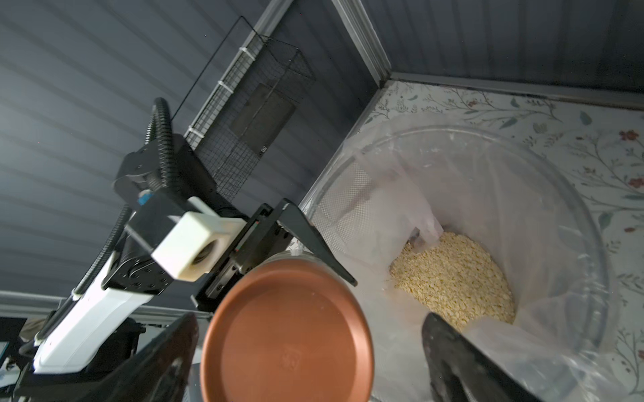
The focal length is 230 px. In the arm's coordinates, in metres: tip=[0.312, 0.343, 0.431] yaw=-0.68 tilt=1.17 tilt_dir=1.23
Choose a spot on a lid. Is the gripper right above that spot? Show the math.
Lid: at (287, 344)
Where the gripper would land: (319, 326)
Offset right in the image ≈ -0.013 m
Offset up in the image ≈ -0.006 m
Image right, in the arm's axes = (cos(yaw), sin(yaw)) = (cos(-0.68), sin(-0.68)) = (0.778, -0.629)
Image up, in the arm's axes = (-sin(yaw), cos(yaw)) = (0.629, 0.778)
Move = offset right · image right + offset up · image up = -0.013 · (0.778, -0.629) + (-0.006) · (0.629, 0.778) = (-0.014, 0.004) m
Goal = tip + move = (0.312, 0.343) + (-0.014, 0.004) = (0.298, 0.347) m
Length of the move = √((-0.014)² + 0.004²) = 0.015 m
Lined up (within 0.02 m)? 0.015 < 0.02, so yes
